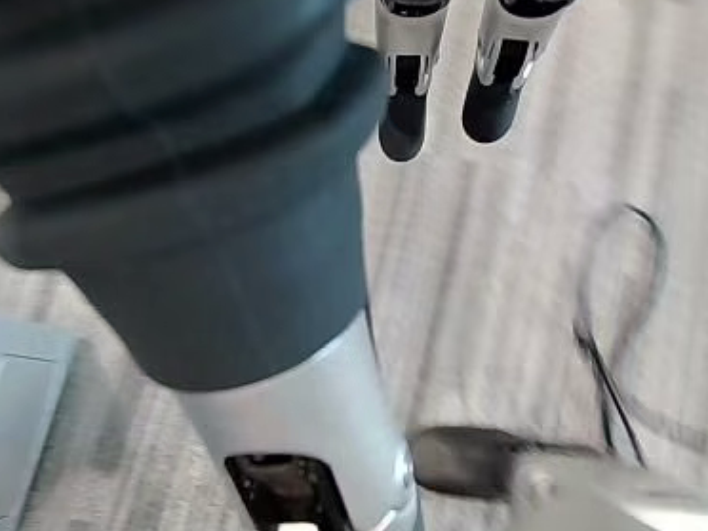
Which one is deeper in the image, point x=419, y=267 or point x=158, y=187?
point x=419, y=267

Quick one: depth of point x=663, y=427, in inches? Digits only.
22.0

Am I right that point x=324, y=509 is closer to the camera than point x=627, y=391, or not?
yes

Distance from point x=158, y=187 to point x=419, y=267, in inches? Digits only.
21.4

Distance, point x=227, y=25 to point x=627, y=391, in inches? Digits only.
23.4

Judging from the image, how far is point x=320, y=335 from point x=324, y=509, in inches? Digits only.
1.3

